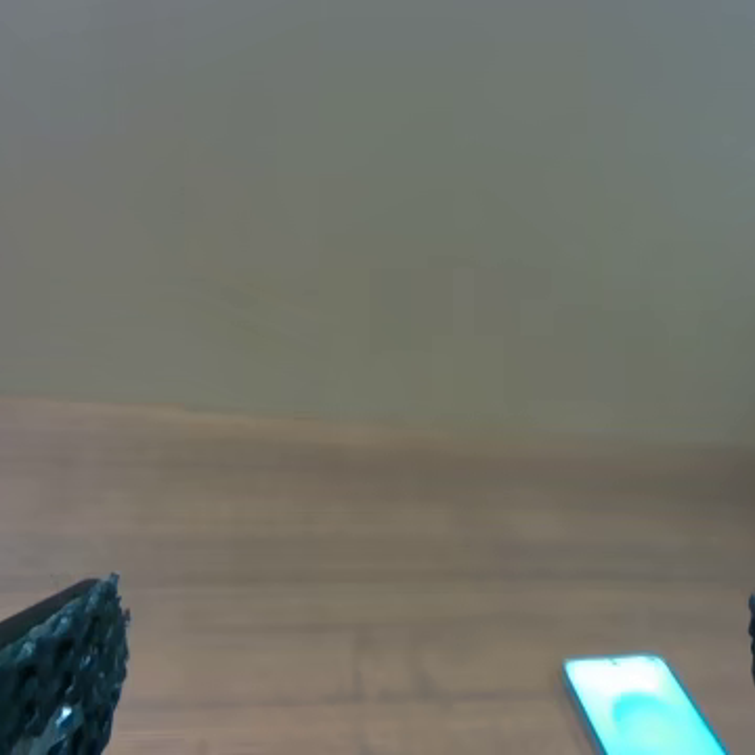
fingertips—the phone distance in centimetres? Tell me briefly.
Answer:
Straight-line range from the fingertips to the phone: 32.9 centimeters.
